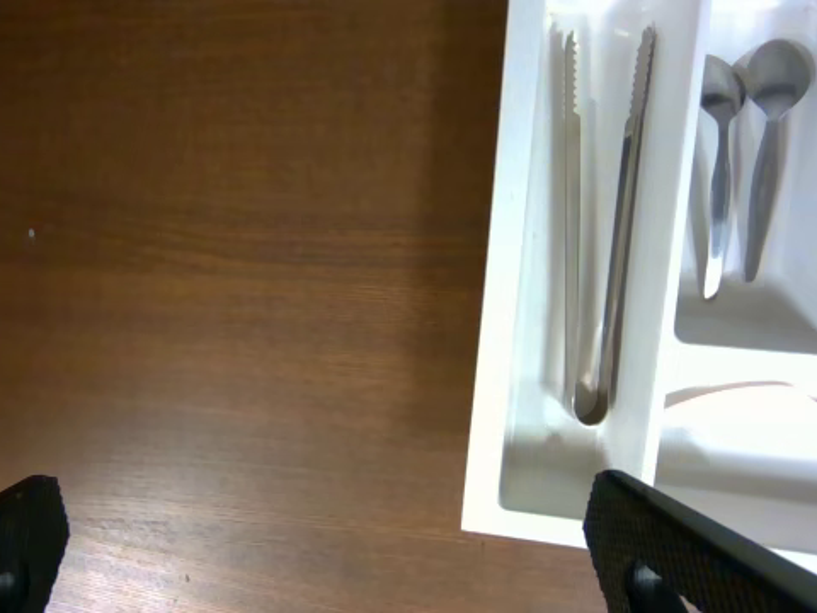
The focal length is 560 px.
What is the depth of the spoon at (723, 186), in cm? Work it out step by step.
Real span ≈ 10.9 cm
Endpoints: (723, 62), (723, 257)
Span in pixels = 257 - 62 = 195 px
Depth = focal length · real span / span in pixels = 560 · 10.9 / 195 = 31.3 cm
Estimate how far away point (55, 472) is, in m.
0.422
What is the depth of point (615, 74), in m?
0.320
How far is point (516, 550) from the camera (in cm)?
35.3
